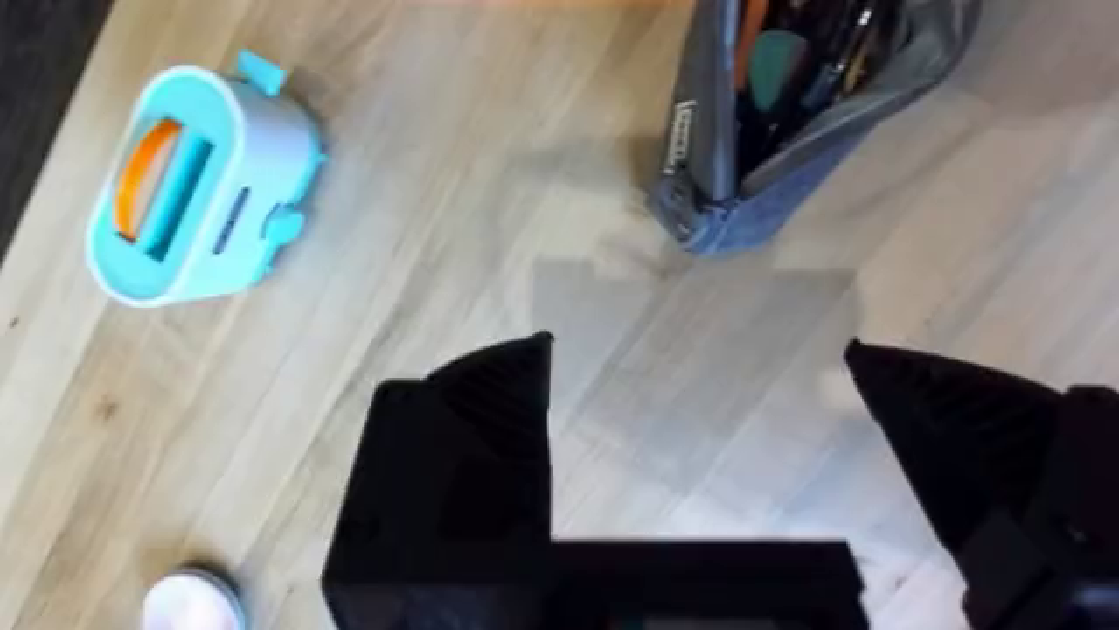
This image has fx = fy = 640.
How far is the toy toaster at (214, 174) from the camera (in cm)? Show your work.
Physical size ≈ 14.5 cm
Opposite edges: (163, 303), (261, 58)
Apparent size = √((261 − 163)² + (303 − 58)²) = 264 px
Distance from the camera = focal length × physical size / apparent size = 640 × 14.5 / 264 = 35.2 cm
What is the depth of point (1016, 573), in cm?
14.1
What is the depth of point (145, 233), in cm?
34.6
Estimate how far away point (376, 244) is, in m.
0.421
